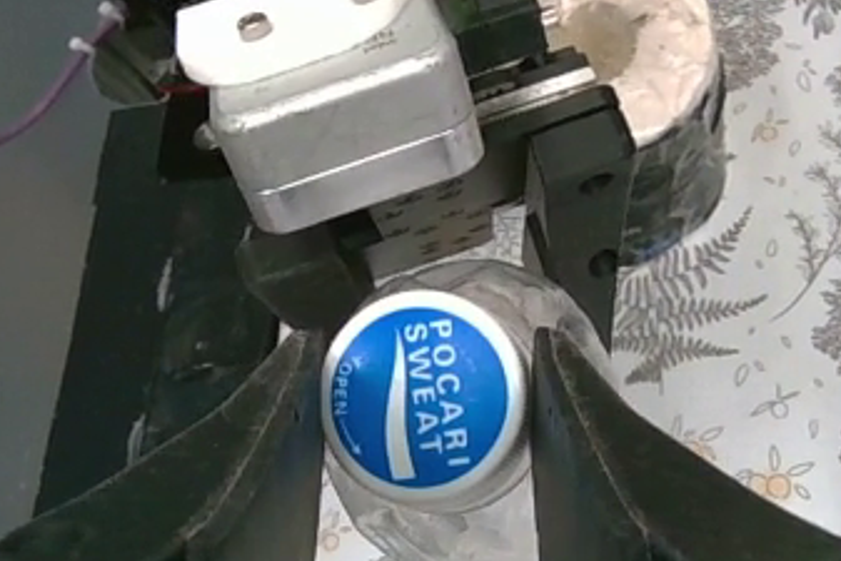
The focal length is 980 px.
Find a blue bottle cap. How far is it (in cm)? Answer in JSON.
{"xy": [425, 377], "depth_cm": 13.3}
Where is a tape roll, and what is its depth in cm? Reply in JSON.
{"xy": [620, 3], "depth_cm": 38.6}
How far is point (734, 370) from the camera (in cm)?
41.6
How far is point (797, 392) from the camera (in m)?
0.404
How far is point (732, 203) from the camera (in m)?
0.449
